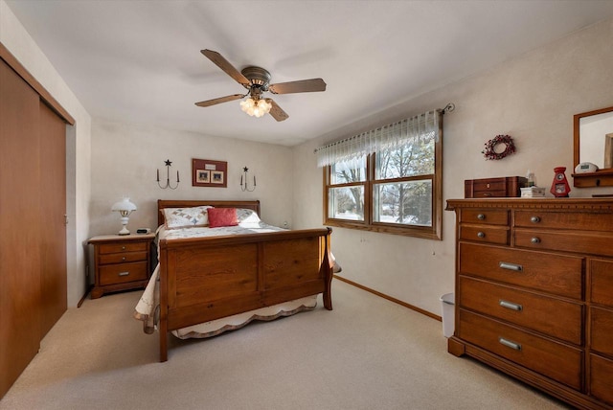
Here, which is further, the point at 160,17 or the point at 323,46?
the point at 323,46

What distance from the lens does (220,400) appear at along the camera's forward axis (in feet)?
4.99

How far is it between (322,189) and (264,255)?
2.23m

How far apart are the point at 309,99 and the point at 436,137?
1405mm

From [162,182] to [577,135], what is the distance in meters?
4.74

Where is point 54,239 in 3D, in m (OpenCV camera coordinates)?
(-2.40, 0.33, 2.42)

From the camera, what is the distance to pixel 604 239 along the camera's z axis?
4.38ft

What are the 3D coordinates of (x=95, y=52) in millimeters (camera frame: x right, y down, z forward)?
(-1656, -1198, 1995)

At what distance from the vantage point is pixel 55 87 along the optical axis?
2.27 meters

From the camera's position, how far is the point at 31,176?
71.4 inches

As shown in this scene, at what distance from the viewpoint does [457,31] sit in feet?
5.68

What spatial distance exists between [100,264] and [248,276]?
2.20 metres

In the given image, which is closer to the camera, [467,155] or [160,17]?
[160,17]

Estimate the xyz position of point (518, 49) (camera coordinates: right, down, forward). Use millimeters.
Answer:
(1628, -1194, 1952)

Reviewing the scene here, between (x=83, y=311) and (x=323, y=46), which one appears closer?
(x=323, y=46)

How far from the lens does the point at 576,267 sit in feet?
4.68

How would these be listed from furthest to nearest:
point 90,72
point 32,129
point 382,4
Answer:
point 90,72 → point 32,129 → point 382,4

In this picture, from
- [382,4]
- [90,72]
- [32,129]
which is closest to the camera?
[382,4]

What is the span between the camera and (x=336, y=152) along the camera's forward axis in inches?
152

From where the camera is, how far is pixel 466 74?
91.6 inches

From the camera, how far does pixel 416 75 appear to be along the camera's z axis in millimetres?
2338

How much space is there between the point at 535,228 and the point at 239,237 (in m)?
2.10

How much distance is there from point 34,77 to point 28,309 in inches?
67.0
